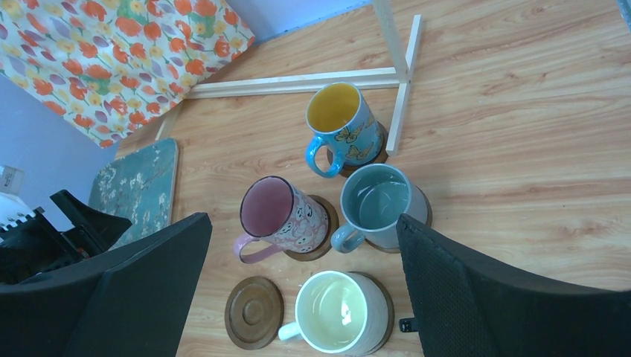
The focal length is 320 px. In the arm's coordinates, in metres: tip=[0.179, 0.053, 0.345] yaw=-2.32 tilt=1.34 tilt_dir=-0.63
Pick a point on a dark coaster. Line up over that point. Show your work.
Dark coaster: at (303, 256)
Spot straight below the gripper: (420, 291)
Gap right in the picture ≈ -0.173 m
Gap up in the picture ≈ 0.059 m
Picture right, in the arm's axes = (cos(yaw), sin(yaw)) = (cos(-2.32), sin(-2.32)) = (-0.681, -0.732)
Picture up, in the arm's axes = (-sin(yaw), cos(yaw)) = (0.732, -0.681)
Move = gap right × picture right + gap up × picture up = -0.173 × (-0.681, -0.732) + 0.059 × (0.732, -0.681) = (0.161, 0.086) m
Goal = tip + move = (0.179, 0.053) + (0.161, 0.086) = (0.340, 0.139) m
Distance to move = √(0.161² + 0.086²) = 0.183 m
Lined up to begin with (within 0.02 m)? 0.183 ≥ 0.02, so no
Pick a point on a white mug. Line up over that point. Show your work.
White mug: at (335, 325)
Spot straight below the gripper: (420, 291)
Gap right in the picture ≈ -0.117 m
Gap up in the picture ≈ -0.040 m
Picture right, in the arm's axes = (cos(yaw), sin(yaw)) = (cos(-2.32), sin(-2.32)) = (-0.681, -0.732)
Picture up, in the arm's axes = (-sin(yaw), cos(yaw)) = (0.732, -0.681)
Move = gap right × picture right + gap up × picture up = -0.117 × (-0.681, -0.732) + (-0.040) × (0.732, -0.681) = (0.050, 0.113) m
Goal = tip + move = (0.179, 0.053) + (0.050, 0.113) = (0.229, 0.166) m
Distance to move = √(0.050² + 0.113²) = 0.124 m
Lined up to begin with (within 0.02 m)? 0.124 ≥ 0.02, so no
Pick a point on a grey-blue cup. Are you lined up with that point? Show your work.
Grey-blue cup: at (379, 195)
Spot straight below the gripper: (420, 291)
Gap right in the picture ≈ -0.038 m
Gap up in the picture ≈ 0.136 m
Picture right, in the arm's axes = (cos(yaw), sin(yaw)) = (cos(-2.32), sin(-2.32)) = (-0.681, -0.732)
Picture up, in the arm's axes = (-sin(yaw), cos(yaw)) = (0.732, -0.681)
Move = gap right × picture right + gap up × picture up = -0.038 × (-0.681, -0.732) + 0.136 × (0.732, -0.681) = (0.125, -0.065) m
Goal = tip + move = (0.179, 0.053) + (0.125, -0.065) = (0.304, -0.012) m
Distance to move = √(0.125² + (-0.065)²) = 0.141 m
Lined up (within 0.02 m)? 0.141 ≥ 0.02, so no
